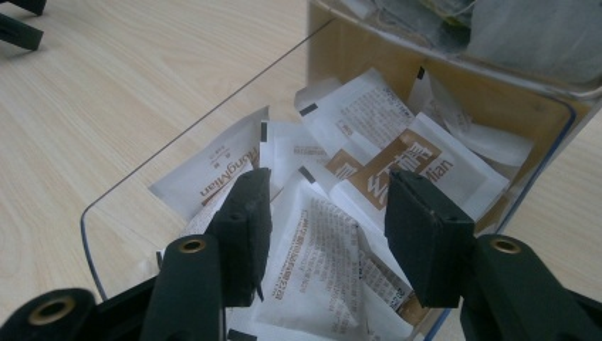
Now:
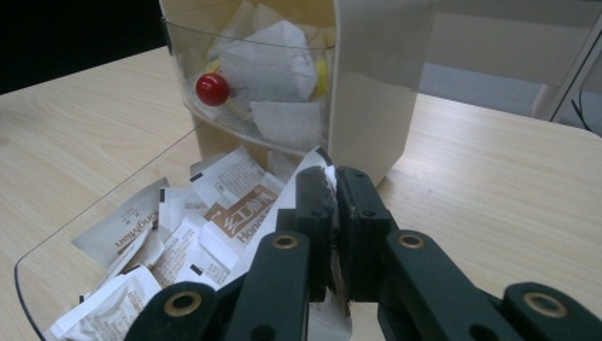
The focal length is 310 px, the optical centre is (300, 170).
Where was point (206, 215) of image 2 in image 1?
[327, 166]
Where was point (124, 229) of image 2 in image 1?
[211, 174]
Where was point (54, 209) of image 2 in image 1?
[115, 132]
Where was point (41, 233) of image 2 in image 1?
[104, 161]
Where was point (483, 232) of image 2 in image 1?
out of view
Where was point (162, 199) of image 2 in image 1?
[263, 138]
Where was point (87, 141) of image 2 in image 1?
[145, 51]
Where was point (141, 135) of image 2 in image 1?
[207, 48]
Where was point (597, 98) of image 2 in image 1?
out of view
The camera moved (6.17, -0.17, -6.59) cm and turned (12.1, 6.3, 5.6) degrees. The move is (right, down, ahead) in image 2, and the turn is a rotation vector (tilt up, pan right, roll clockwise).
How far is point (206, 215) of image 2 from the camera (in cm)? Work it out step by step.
In image 1: (327, 166)
Lens distortion: small
Corrected for the turn = (327, 166) rotated by (-12.1, -6.3, -5.6) degrees = (296, 231)
Disparity in x = 296 - 206 = 90 px
Pixels from centre = 296 - 300 = -4 px
Depth = (focal length · move right - pixels from centre · move ahead) / disparity = (310 · 6.17 - (-4) · (-6.59)) / 90 = (1912.7 - 26.36) / 90 = 1886.34 / 90 = 21.0 cm
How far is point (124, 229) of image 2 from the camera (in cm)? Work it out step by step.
In image 1: (211, 174)
Lens distortion: small
Corrected for the turn = (211, 174) rotated by (-12.1, -6.3, -5.6) degrees = (174, 253)
Disparity in x = 174 - 124 = 50 px
Pixels from centre = 174 - 300 = -126 px
Depth = (focal length · move right - pixels from centre · move ahead) / disparity = (310 · 6.17 - (-126) · (-6.59)) / 50 = (1912.7 - 830.34) / 50 = 1082.36 / 50 = 21.6 cm
